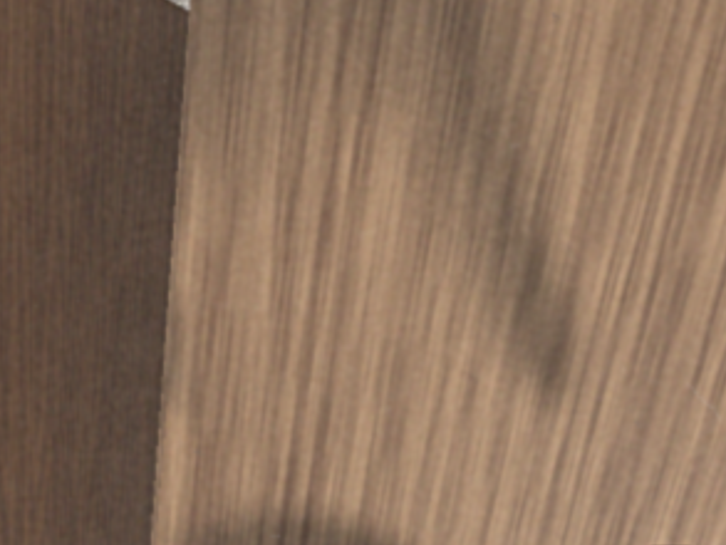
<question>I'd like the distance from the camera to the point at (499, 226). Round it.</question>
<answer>13 cm from the camera.</answer>
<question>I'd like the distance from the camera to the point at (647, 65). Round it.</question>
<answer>12 cm from the camera.</answer>
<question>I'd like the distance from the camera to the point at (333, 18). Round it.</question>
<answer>13 cm from the camera.</answer>
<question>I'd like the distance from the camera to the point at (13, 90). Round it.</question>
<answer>69 cm from the camera.</answer>
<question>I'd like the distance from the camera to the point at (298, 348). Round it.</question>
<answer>14 cm from the camera.</answer>
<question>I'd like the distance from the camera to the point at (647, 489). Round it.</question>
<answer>13 cm from the camera.</answer>
